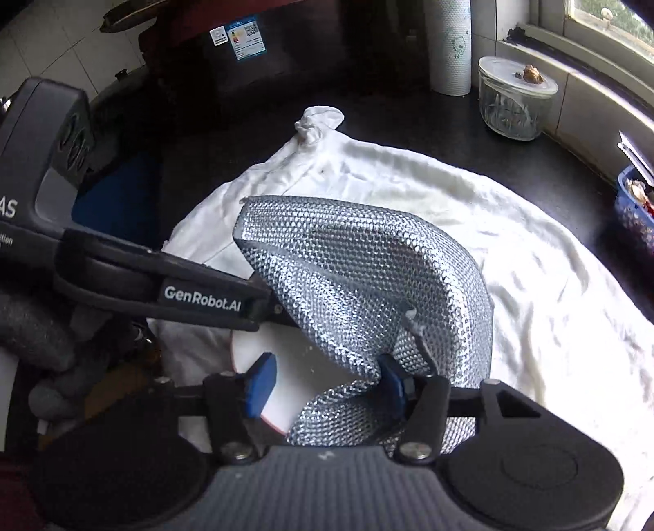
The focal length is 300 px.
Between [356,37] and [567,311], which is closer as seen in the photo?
[567,311]

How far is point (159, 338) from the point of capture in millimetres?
249

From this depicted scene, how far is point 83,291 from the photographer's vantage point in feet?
0.234

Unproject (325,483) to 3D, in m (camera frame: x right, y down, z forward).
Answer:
(0.000, 0.035, 0.047)

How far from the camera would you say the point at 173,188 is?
0.373 meters

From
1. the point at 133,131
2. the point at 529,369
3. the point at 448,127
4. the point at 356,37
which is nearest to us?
the point at 529,369

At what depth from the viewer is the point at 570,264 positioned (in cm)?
19.6

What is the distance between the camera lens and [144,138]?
0.545 metres

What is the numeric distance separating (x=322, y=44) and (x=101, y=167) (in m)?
0.573

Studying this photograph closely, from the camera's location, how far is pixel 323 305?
13.3 centimetres

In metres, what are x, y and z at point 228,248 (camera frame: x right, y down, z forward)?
(-0.093, -0.040, 0.281)

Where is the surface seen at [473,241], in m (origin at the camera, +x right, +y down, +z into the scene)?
(0.121, -0.040, 0.229)

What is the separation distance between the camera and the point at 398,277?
4.97 inches

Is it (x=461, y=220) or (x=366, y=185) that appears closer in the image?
(x=461, y=220)

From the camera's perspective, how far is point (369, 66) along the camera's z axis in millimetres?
445

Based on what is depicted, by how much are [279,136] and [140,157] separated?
398mm

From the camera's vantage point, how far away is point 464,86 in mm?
357

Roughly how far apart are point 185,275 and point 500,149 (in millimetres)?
354

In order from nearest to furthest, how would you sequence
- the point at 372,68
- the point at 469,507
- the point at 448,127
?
1. the point at 469,507
2. the point at 448,127
3. the point at 372,68

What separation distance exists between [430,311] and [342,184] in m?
0.208

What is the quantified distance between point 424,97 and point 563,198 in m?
0.259

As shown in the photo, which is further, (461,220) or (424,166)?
(424,166)

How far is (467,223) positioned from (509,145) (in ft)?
0.523
